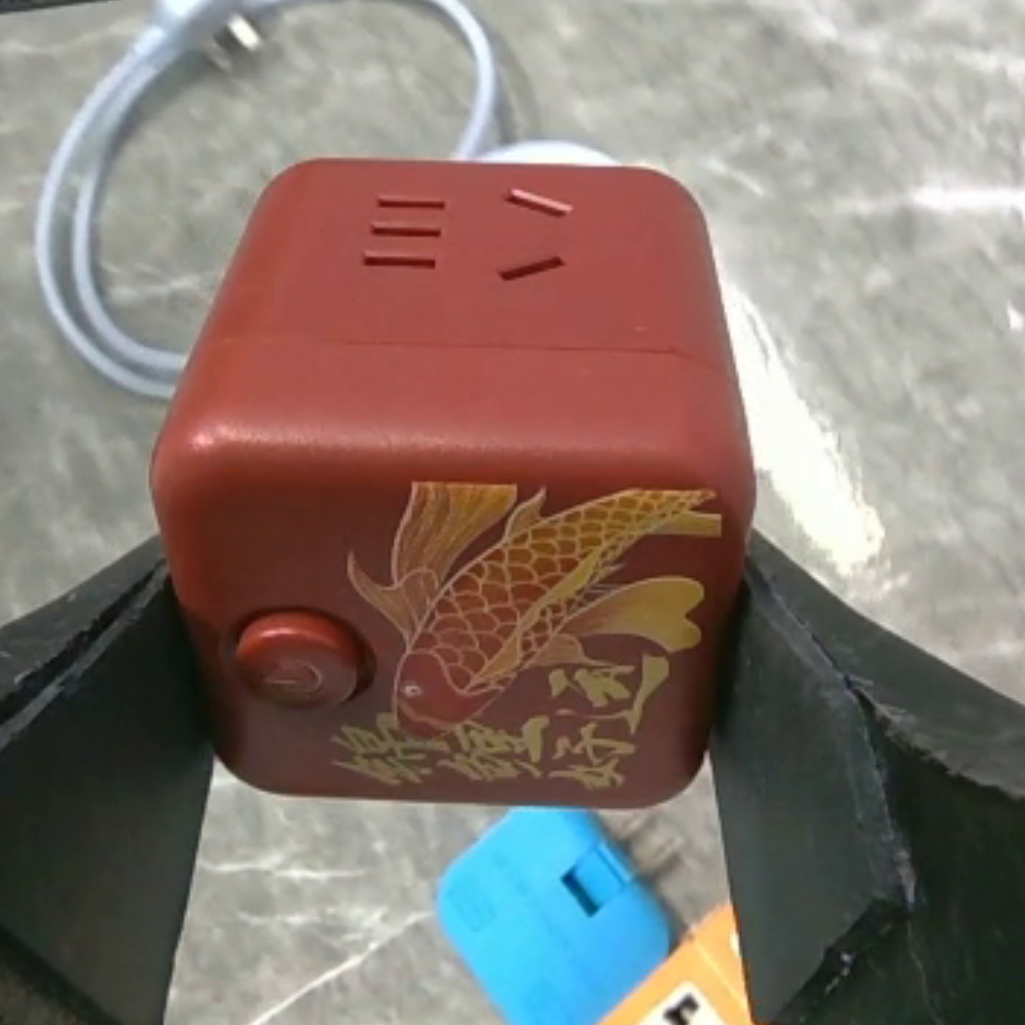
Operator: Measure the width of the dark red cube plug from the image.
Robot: 2.2 inches
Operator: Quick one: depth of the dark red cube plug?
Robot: 4.0 inches
